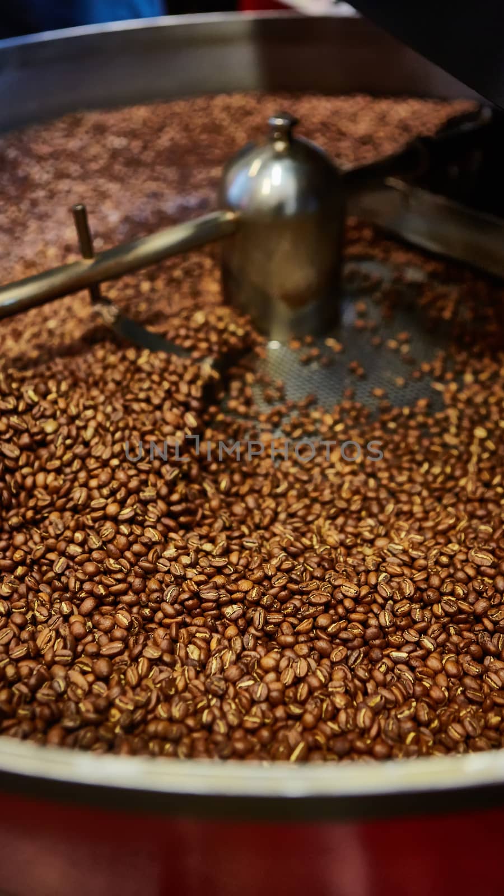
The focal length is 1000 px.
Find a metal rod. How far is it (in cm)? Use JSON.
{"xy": [86, 245], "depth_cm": 74.0}
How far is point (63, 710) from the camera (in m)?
0.56
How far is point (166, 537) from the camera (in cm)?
66.6
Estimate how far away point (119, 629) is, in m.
0.61
